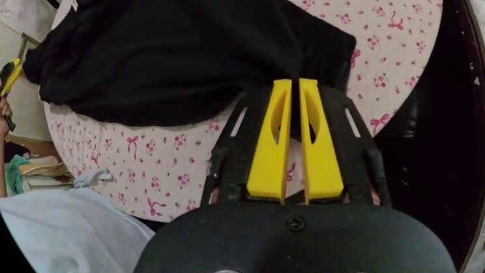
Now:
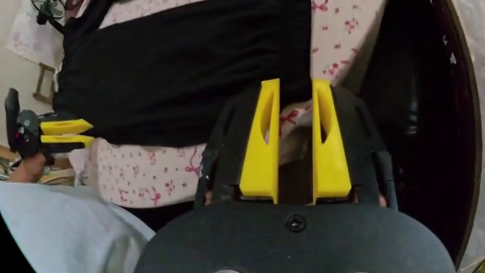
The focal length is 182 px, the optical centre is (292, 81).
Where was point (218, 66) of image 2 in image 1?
[312, 65]
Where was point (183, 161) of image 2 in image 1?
hidden
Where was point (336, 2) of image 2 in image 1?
[409, 24]
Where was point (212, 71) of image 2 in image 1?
[306, 70]
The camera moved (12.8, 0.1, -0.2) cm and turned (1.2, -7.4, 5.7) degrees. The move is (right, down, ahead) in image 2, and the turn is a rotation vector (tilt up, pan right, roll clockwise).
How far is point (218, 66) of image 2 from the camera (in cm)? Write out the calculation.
In image 1: (312, 65)
Lens distortion: small
Without the rotation = (312, 65) rotated by (-1.2, 7.4, -5.7) degrees = (335, 65)
Parallax in x = 335 − 218 = 117 px
Pixels from centre = 335 − 292 = 43 px
Depth = (focal length × move right − pixels from centre × move ahead) ÷ parallax = (182 × 12.8 − 43 × (-0.2)) ÷ 117 = (2329.6 − (-8.6)) ÷ 117 = 2338.2 ÷ 117 = 20.0 cm
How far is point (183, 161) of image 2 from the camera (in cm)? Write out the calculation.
In image 1: hidden, so can't triangulate
Depth ≈ 17.6 cm
